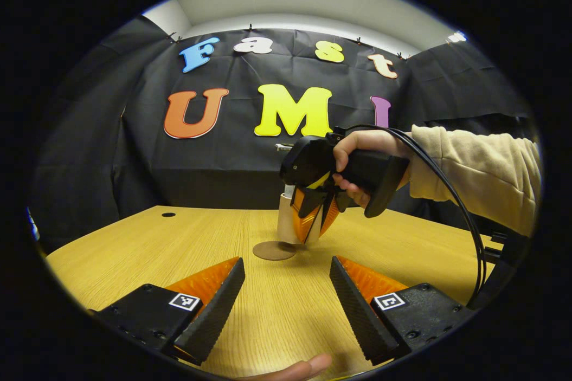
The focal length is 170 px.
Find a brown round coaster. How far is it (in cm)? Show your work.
Pixel: (268, 250)
Edge pixels: (252, 250), (296, 250)
Apparent span = 296 - 252 = 44 px
Real span ≈ 8.6 cm
Depth = focal length · real span / apparent span = 170 · 8.6 / 44 = 33.2 cm
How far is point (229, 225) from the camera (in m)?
0.465
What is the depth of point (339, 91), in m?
0.720
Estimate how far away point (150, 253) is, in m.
0.232
